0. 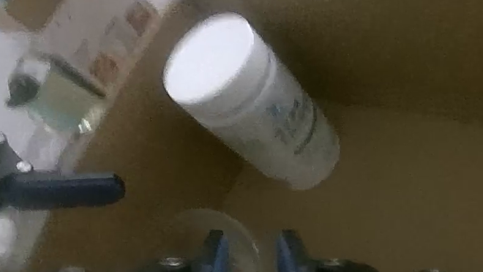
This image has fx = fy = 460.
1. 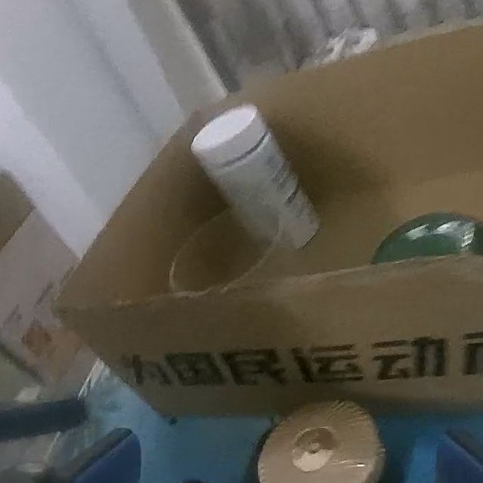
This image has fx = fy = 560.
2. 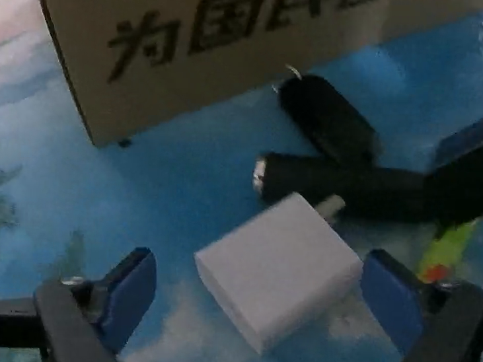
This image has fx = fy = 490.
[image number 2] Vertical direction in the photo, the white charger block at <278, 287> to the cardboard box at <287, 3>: up.
